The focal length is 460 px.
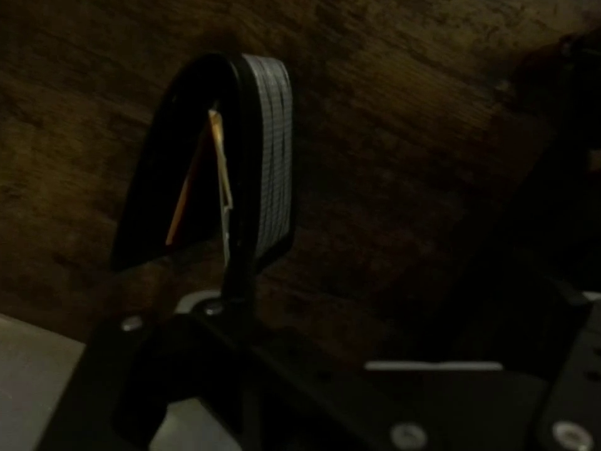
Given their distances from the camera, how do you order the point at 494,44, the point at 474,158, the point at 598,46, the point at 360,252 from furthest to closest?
1. the point at 360,252
2. the point at 474,158
3. the point at 494,44
4. the point at 598,46

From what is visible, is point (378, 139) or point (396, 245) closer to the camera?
point (378, 139)

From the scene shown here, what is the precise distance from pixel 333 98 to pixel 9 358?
0.281m

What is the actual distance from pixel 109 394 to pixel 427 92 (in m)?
0.236

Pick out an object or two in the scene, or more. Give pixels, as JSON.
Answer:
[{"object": "grey ridged strip", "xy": [273, 156]}, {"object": "black wallet", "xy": [158, 194]}]

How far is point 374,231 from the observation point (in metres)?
0.292

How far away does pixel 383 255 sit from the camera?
0.973 ft

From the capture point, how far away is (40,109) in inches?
10.71

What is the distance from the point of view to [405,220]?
0.289 m

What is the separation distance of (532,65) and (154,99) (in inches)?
8.48

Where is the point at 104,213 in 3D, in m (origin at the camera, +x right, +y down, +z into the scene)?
(-0.125, -0.007, 0.292)

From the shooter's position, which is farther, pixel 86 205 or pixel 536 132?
pixel 86 205

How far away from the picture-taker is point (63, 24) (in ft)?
0.843

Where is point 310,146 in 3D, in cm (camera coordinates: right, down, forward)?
(0.6, -4.7, 27.6)

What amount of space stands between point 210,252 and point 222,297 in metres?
0.182

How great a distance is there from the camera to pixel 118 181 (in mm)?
285

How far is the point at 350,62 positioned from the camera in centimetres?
26.0

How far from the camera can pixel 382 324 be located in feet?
1.027
